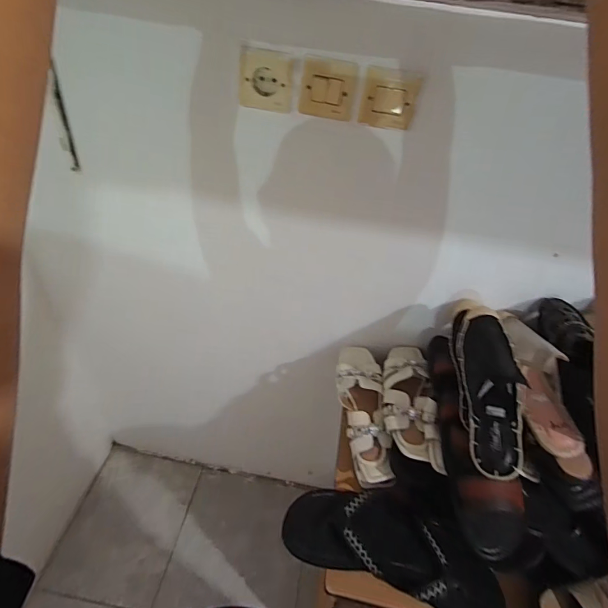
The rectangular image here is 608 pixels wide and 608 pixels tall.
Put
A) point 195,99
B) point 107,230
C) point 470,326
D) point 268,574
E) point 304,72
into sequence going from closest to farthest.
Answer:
1. point 304,72
2. point 195,99
3. point 470,326
4. point 107,230
5. point 268,574

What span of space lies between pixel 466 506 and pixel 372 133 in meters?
0.569

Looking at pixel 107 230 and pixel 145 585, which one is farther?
pixel 145 585

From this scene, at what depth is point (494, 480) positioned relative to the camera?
0.551 m

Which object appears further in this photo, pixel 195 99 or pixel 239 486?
pixel 239 486

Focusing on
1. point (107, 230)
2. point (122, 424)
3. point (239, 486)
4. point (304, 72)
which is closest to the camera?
point (304, 72)

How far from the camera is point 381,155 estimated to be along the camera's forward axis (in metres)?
0.564

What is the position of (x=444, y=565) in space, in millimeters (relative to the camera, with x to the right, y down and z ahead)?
(214, 389, 617)

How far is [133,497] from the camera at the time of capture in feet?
4.356

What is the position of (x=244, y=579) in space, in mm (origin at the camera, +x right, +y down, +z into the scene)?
(-174, 804, 1226)

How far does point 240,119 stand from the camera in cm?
54.8

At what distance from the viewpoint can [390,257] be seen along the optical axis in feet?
2.372

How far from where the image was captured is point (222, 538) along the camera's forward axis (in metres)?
1.283

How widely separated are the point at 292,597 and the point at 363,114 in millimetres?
1323

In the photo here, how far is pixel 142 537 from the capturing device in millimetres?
1249

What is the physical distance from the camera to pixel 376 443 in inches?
28.07

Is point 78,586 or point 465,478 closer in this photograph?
point 465,478

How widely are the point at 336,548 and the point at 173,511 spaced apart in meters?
0.893

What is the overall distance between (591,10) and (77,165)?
2.511ft

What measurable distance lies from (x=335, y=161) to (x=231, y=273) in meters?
0.343

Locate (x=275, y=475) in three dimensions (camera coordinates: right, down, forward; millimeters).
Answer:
(-101, 595, 1415)

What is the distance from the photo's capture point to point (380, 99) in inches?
19.28

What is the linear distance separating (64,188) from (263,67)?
459mm
